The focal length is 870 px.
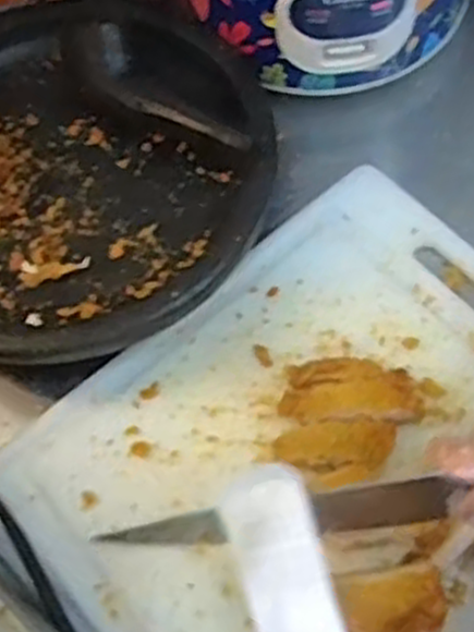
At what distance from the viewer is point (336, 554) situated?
52.8 cm

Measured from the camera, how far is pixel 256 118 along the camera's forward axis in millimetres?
621

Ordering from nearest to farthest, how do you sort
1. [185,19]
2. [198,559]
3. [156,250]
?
[198,559] < [156,250] < [185,19]

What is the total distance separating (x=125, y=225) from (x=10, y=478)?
180mm

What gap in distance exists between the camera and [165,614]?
536 mm

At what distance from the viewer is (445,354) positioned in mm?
580

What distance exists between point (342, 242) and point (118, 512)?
0.24 meters

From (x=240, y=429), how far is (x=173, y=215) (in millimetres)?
156

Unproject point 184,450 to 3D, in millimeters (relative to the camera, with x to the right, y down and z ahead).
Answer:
(-32, 84, 574)

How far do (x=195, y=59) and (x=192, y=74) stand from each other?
0.058 ft

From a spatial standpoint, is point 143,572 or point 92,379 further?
point 92,379

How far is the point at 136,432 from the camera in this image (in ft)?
1.91

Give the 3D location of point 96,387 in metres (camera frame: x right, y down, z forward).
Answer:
(-0.092, 0.046, 0.601)

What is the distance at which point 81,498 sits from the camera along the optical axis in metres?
0.57

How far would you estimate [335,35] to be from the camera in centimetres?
60.7

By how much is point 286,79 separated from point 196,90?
8.3 centimetres

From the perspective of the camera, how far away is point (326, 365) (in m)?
0.57

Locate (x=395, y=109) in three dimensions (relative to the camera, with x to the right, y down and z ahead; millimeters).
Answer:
(129, -169, 691)

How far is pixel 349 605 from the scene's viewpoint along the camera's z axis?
50.0cm

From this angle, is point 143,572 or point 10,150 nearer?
point 143,572

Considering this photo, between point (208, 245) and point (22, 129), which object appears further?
point (22, 129)

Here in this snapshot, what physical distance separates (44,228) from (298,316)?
0.19 meters

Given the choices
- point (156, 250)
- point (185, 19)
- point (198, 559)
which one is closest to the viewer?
point (198, 559)
